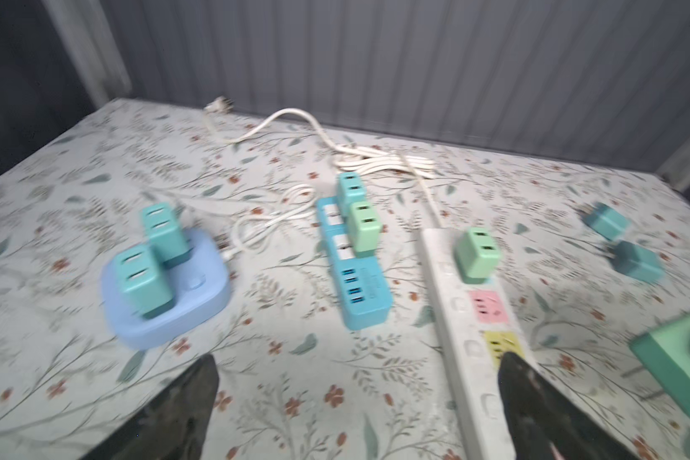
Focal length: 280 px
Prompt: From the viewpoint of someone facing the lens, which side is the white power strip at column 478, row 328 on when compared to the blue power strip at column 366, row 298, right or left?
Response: left

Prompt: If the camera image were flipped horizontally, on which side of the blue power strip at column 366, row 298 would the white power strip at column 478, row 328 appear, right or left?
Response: left

